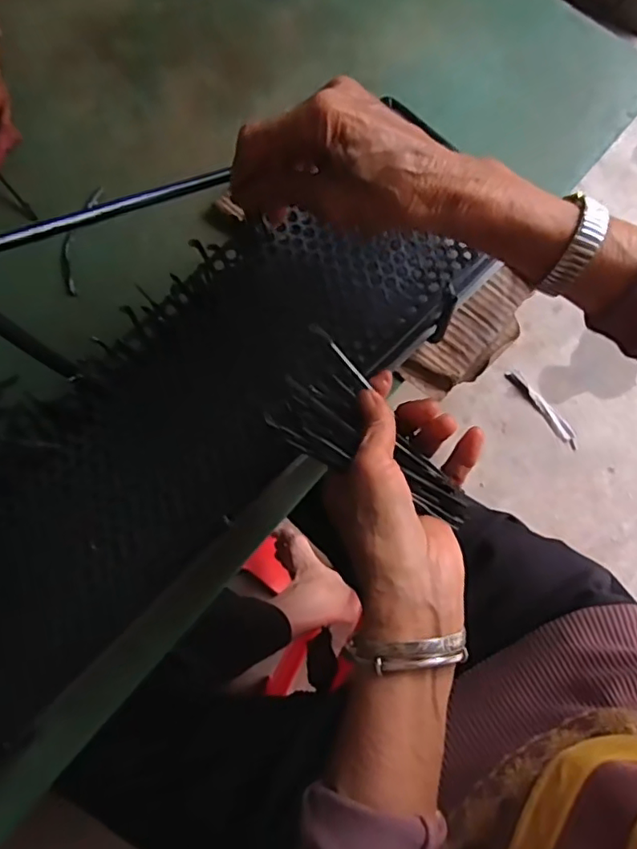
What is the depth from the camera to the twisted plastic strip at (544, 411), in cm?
107.2
